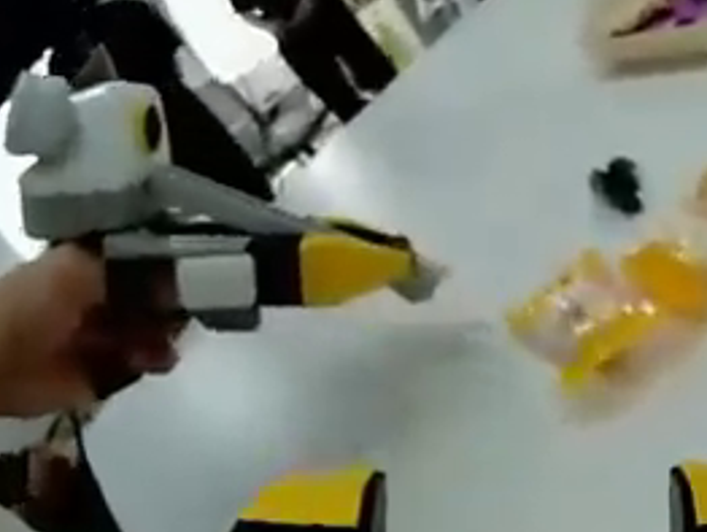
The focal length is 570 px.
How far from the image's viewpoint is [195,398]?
0.455m

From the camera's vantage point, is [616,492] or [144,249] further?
[144,249]

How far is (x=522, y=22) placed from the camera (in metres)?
0.703

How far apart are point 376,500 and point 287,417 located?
0.250 metres

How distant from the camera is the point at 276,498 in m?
0.099

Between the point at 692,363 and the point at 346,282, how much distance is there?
13.6cm

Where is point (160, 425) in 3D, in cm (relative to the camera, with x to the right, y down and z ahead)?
(-17.4, 13.7, 46.6)

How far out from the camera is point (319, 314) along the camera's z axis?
41.4 centimetres

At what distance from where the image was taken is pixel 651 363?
0.188 meters

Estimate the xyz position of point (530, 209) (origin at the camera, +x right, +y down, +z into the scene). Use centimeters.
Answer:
(10.5, -3.4, 32.8)

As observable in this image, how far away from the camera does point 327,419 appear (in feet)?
1.008

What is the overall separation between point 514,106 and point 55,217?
386mm

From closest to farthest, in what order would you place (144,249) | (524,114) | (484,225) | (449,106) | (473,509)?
(473,509)
(144,249)
(484,225)
(524,114)
(449,106)

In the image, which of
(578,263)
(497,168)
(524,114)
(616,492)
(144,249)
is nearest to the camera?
(616,492)

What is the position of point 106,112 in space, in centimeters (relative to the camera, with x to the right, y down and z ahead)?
(-11.3, -6.2, 23.1)

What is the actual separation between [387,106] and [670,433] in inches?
26.95

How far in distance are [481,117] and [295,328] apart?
256 mm

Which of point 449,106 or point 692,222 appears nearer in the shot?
point 692,222

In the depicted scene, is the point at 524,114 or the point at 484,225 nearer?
the point at 484,225

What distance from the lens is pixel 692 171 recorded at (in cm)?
24.8

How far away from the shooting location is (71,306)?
229 mm

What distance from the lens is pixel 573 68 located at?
45.6cm

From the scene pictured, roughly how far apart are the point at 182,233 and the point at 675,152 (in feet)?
0.841
